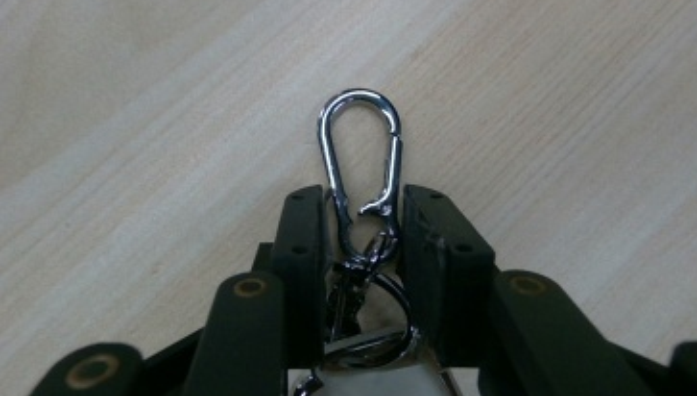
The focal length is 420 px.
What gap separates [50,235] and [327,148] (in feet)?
0.256

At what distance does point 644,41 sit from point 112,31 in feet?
0.472

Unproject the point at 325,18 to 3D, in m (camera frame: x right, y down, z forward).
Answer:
(-0.006, -0.048, 0.111)

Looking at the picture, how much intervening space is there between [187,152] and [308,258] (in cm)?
5.8

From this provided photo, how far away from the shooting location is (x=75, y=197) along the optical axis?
10.9 cm

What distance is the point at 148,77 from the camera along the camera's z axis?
0.357ft

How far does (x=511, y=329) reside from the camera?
63 mm

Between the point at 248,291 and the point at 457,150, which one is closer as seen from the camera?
the point at 248,291

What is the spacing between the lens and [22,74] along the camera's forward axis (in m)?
0.107

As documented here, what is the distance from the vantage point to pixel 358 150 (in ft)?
0.365

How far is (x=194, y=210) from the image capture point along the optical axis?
11.0cm

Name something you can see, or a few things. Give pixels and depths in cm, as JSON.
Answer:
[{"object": "metal clip", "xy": [360, 158], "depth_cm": 11.1}]

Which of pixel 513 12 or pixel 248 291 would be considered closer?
pixel 248 291

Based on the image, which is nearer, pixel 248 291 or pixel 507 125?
pixel 248 291

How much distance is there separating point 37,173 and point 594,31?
155 millimetres

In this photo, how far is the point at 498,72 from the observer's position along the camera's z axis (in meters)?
0.113

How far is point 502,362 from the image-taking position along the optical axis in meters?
0.067

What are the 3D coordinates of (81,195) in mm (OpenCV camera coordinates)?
(-72, -1, 109)
